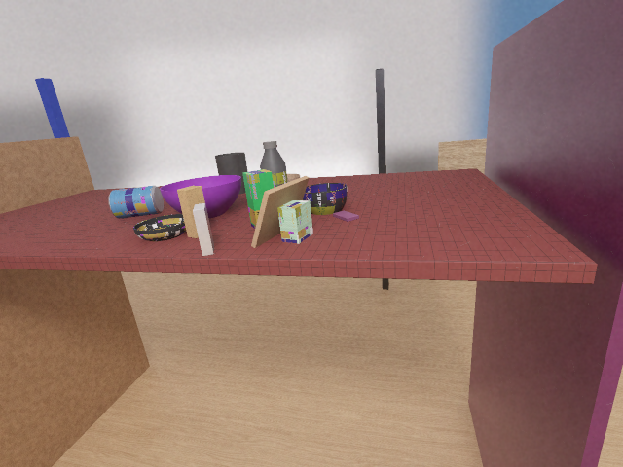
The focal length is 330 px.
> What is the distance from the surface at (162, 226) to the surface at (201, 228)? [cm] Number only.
23
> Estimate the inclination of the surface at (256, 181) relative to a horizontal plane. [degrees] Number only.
90
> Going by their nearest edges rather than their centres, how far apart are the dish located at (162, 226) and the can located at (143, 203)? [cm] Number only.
14
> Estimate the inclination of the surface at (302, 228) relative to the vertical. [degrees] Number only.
1
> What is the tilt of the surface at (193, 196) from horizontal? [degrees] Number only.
90
